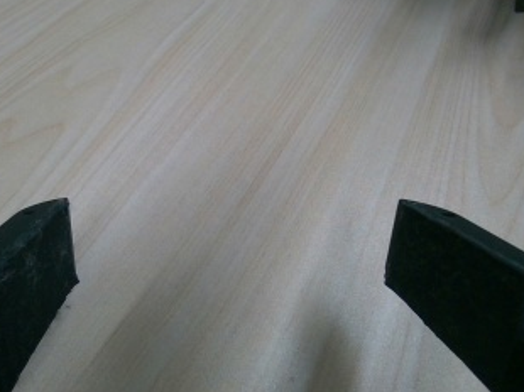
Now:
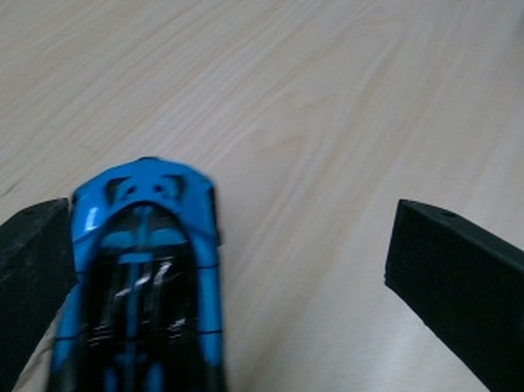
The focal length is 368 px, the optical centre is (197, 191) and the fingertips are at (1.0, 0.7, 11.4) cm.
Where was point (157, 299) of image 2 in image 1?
out of view
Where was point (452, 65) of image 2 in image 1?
[270, 26]
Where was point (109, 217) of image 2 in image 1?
out of view
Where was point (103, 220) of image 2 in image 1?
out of view
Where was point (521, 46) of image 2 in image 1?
[351, 4]
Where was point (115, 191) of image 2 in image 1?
out of view
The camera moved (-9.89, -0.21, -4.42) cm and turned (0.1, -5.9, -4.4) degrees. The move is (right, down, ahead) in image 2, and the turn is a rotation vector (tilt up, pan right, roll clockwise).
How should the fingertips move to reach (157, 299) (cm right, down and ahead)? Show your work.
In image 1: out of view, so can't triangulate
Depth ~ 13.0 cm
Right of the camera = (x - centre x) * depth / focal length = (157 - 197) * 13.0 / 368 = -1.4 cm
Down from the camera = (y - centre y) * depth / focal length = (299 - 191) * 13.0 / 368 = 3.8 cm
From the fingertips = (right, down, depth) - fingertips = (-1.4, 3.8, 13.0) - (1.0, 0.7, 11.4) = (-2.4, 3.1, 1.6) cm
Between the fingers? no
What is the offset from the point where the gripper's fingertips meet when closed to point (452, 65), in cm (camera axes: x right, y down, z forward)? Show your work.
In image 1: (270, 26)
Lens distortion: small
Without the rotation = (270, 26) rotated by (-0.1, 5.9, 4.4) degrees = (323, 30)
Shift in x = 323 - 452 = -129 px
Pixels from centre = 323 - 197 = 126 px
Depth = (focal length * move right - pixels from centre * move ahead) / shift = (368 * (-9.89) - 126 * (-4.42)) / (-129) = (-3639.52 - (-556.92)) / (-129) = -3082.6 / (-129) = 23.9 cm
Right of the camera ~ 16.7 cm
Down from the camera ~ -8.3 cm
From the fingertips = (right, down, depth) - fingertips = (16.7, -8.3, 23.9) - (1.0, 0.7, 11.4) = (15.7, -9.0, 12.5) cm
Between the fingers? no
